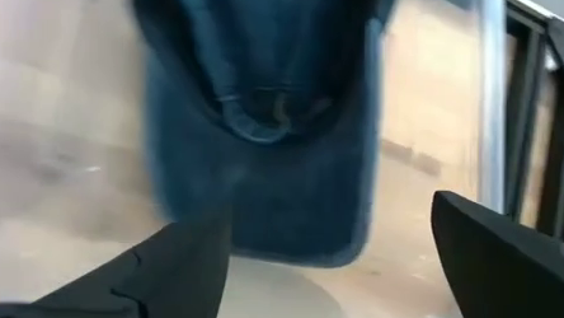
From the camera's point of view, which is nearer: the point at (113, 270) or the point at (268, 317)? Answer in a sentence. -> It's the point at (113, 270).
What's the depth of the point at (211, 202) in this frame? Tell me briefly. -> Around 0.254 metres.
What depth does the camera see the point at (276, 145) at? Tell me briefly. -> About 0.246 metres from the camera.
